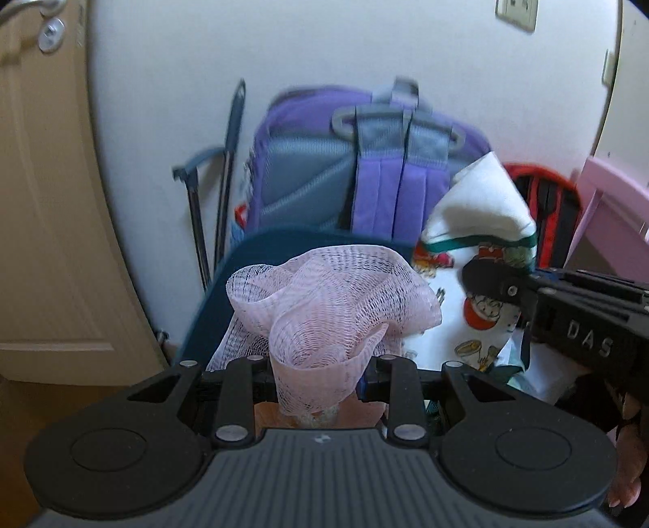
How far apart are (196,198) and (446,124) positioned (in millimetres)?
377

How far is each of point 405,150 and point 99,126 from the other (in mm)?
546

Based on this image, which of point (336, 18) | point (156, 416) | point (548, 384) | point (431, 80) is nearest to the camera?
point (156, 416)

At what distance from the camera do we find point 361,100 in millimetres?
276

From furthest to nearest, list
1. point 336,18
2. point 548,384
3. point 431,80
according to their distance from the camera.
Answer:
point 548,384 → point 431,80 → point 336,18

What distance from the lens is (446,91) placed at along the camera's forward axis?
0.407m

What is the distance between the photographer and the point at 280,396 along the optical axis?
8.8cm

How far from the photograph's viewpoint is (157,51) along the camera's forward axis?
13.70 inches

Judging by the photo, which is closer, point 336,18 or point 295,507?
point 295,507

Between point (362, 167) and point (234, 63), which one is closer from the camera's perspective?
point (362, 167)

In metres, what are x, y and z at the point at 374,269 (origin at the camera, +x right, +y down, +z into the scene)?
(0.022, 0.000, 0.128)

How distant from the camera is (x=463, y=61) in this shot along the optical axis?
1.213ft

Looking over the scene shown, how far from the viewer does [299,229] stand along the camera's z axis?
30.5 cm

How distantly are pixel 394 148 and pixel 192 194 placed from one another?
31.5 centimetres

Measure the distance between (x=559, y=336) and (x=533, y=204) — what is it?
1.605ft

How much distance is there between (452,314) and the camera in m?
0.175

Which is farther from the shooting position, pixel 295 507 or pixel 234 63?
pixel 234 63

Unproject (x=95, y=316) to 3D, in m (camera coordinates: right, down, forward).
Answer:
(-0.540, 0.112, 0.576)

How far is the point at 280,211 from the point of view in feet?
1.140

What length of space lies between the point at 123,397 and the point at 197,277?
0.642 meters

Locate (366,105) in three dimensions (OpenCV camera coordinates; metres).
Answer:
(0.046, -0.167, 0.275)

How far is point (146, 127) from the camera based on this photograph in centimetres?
43.6

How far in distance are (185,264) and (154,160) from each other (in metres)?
0.249
